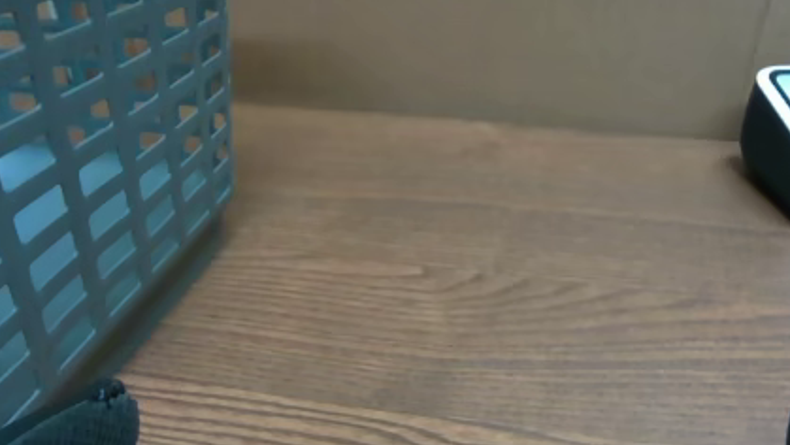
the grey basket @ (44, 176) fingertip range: 21.5 cm
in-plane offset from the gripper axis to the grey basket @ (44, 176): 15.9 cm to the left and 2.4 cm down
